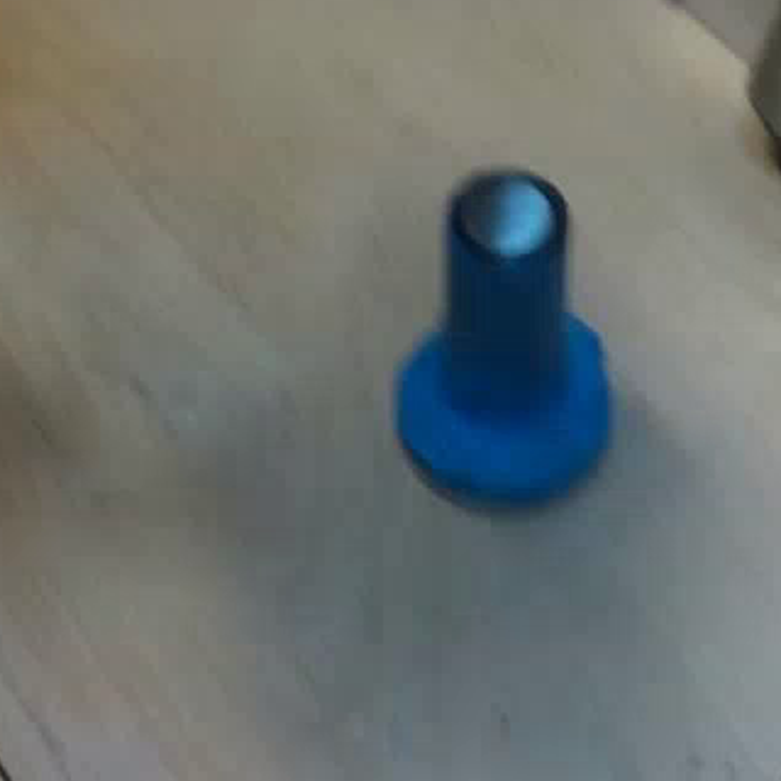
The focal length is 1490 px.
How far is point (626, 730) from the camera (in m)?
0.313
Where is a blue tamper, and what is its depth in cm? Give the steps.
Position in the image: (501, 394)
Endpoints: (502, 172), (502, 501)
Apparent span = 501 - 172 = 329 px
Physical span ~ 7.3 cm
Distance = focal length * physical span / apparent span = 1490 * 7.3 / 329 = 33.1 cm
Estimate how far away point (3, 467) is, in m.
0.351
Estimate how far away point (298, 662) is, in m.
0.323
